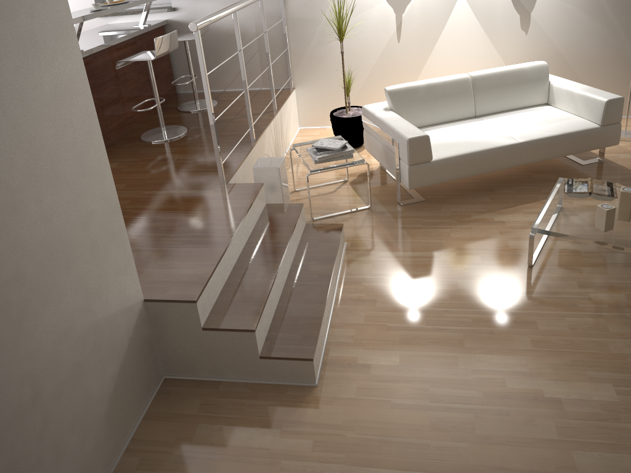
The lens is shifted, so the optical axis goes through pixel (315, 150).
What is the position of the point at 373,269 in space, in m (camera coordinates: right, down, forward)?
(0.35, 0.72, 3.26)

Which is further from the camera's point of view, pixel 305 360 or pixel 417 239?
pixel 417 239

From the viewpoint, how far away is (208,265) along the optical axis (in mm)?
2650

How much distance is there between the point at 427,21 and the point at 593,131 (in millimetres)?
1858

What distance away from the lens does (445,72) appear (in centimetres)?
532

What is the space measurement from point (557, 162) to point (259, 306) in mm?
2987

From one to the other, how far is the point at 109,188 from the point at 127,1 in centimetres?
291

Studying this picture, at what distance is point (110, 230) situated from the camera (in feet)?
7.18

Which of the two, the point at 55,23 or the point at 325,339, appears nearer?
the point at 55,23

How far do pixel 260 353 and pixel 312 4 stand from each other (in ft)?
12.1

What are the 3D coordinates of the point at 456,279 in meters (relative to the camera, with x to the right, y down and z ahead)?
(0.81, 0.74, 3.10)

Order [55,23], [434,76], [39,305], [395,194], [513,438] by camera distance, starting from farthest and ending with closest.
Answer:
[434,76]
[395,194]
[513,438]
[55,23]
[39,305]

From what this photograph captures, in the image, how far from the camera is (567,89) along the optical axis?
4362 mm

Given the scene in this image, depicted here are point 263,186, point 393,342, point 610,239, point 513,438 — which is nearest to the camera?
point 513,438

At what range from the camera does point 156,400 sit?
2.47 m

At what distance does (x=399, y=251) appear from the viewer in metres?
3.42

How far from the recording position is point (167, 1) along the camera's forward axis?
5.64 meters

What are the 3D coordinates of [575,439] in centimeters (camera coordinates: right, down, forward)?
(101, 112, 209)

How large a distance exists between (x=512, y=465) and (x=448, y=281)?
1.16 m

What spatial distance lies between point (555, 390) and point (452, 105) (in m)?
2.47

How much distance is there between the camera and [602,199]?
327 centimetres

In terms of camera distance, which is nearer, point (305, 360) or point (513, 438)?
point (513, 438)

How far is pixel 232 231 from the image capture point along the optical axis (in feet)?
9.64
